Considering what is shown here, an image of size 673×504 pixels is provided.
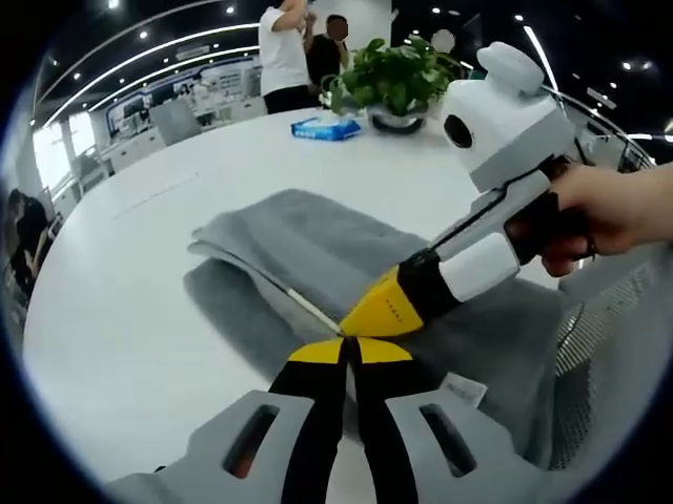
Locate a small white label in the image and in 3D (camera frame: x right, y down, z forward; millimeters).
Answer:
(462, 391), at (74, 93, 104)

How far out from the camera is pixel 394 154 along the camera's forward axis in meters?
0.438

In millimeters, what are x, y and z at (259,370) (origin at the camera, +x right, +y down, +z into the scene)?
(-59, 87, 128)

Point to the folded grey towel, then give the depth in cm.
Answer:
[315,257], 19.5 cm

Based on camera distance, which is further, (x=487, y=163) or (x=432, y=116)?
(x=432, y=116)

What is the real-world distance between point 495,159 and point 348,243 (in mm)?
146

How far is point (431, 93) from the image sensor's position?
45.2 cm

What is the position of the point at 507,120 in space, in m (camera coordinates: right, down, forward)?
(0.072, -0.055, 0.068)

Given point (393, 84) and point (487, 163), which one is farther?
point (393, 84)

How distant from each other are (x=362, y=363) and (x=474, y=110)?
0.416 feet

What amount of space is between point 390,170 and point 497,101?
31.2 centimetres

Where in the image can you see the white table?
(137,282)

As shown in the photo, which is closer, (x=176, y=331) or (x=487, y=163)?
(x=487, y=163)

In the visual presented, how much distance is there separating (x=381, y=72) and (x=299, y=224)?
1.624 feet

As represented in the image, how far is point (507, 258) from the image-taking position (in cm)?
7.2

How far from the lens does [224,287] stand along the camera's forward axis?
0.585ft

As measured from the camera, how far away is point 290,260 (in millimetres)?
192

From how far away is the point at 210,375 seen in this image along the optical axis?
120mm

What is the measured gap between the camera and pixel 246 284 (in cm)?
18.0

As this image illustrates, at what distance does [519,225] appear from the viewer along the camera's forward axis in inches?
2.94
